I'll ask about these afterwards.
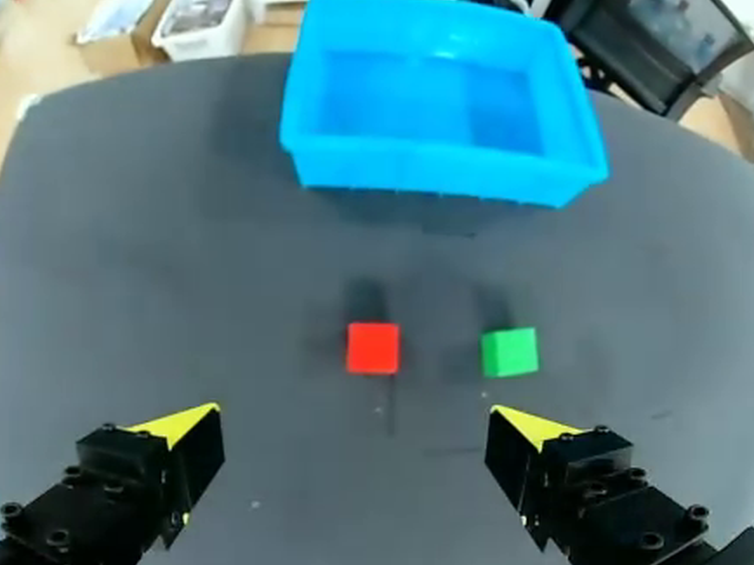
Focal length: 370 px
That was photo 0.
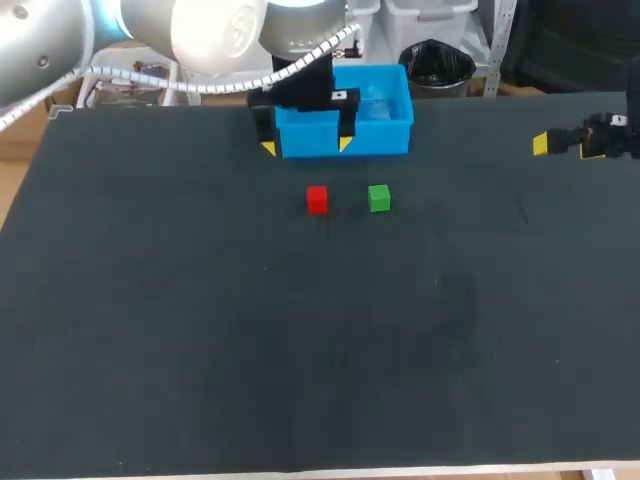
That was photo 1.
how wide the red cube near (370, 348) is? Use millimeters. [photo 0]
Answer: Roughly 34 millimetres.
